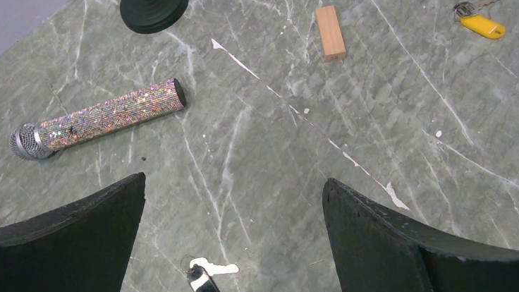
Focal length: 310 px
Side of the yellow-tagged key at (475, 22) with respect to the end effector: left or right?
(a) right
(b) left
a
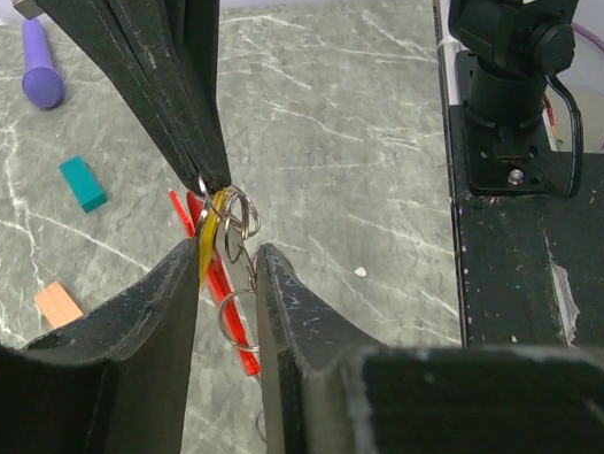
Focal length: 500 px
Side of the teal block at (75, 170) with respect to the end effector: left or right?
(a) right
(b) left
b
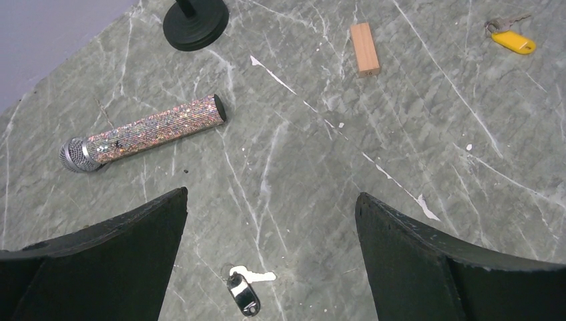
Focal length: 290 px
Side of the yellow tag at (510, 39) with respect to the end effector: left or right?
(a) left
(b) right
b
